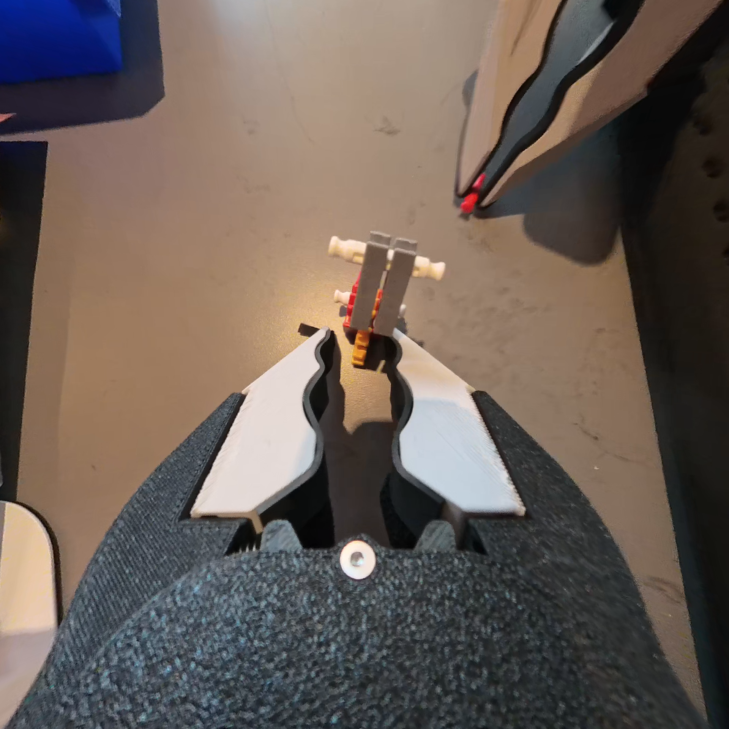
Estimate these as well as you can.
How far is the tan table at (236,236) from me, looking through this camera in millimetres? The estimated depth of the tan table at (236,236) from the camera is 160 millimeters.
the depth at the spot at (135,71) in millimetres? The distance from the camera to the spot at (135,71) comes out to 167 millimeters.
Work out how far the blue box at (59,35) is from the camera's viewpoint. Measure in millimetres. The camera depth at the blue box at (59,35) is 145 millimeters.
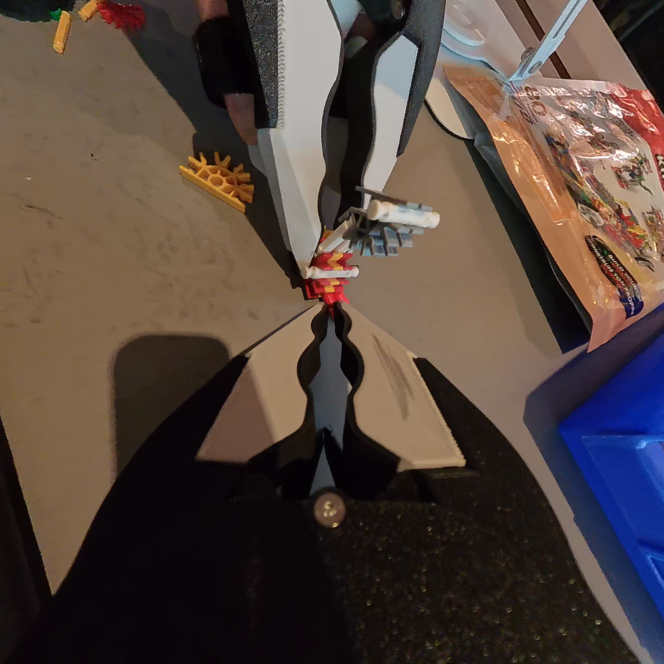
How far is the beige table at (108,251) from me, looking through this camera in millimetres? The estimated depth of the beige table at (108,251) from the camera is 132 millimeters.
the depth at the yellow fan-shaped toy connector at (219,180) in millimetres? The distance from the camera to the yellow fan-shaped toy connector at (219,180) comes out to 152 millimeters.
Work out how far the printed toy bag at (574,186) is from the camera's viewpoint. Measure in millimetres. The camera depth at the printed toy bag at (574,186) is 243 millimeters.
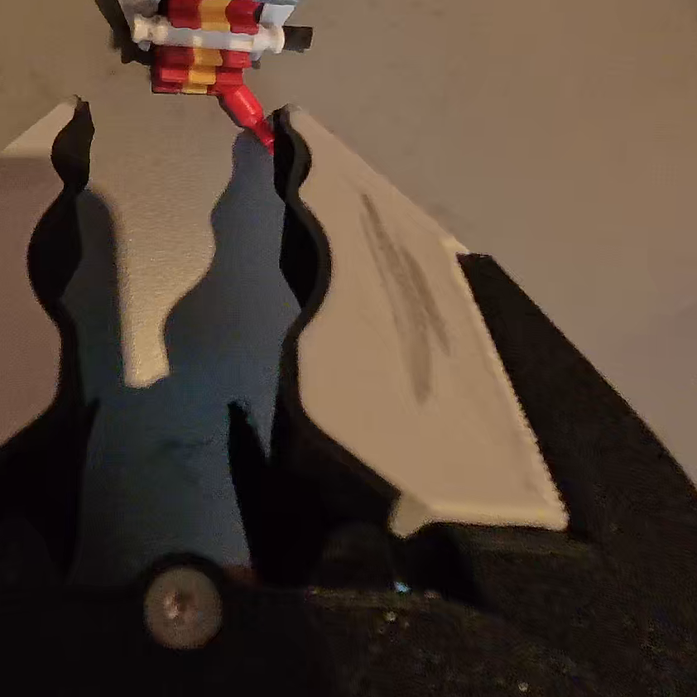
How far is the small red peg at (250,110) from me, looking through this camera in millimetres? The estimated depth of the small red peg at (250,110) from the camera is 143 millimeters.
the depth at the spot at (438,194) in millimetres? The distance from the camera to the spot at (438,194) comes out to 164 millimeters.
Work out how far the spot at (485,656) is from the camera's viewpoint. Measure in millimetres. The camera depth at the spot at (485,656) is 60 millimeters.
